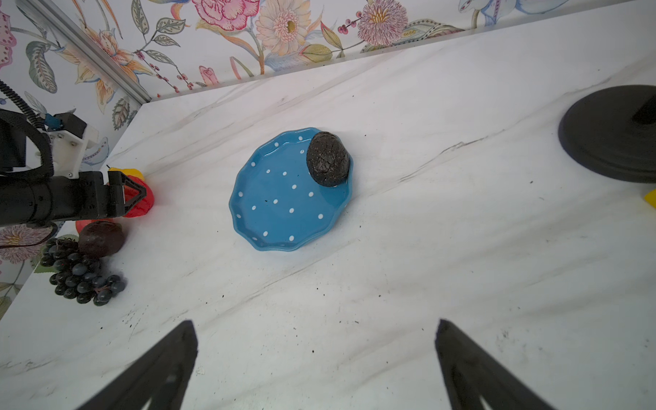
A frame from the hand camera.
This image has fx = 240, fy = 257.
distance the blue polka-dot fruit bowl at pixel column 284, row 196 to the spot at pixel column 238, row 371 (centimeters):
21.4
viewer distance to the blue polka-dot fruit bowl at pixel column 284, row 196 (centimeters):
36.4
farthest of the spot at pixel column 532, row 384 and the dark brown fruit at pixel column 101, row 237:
dark brown fruit at pixel column 101, row 237
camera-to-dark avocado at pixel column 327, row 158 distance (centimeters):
30.5
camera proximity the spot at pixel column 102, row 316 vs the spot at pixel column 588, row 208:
spot at pixel column 588, row 208
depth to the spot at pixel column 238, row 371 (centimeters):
28.3
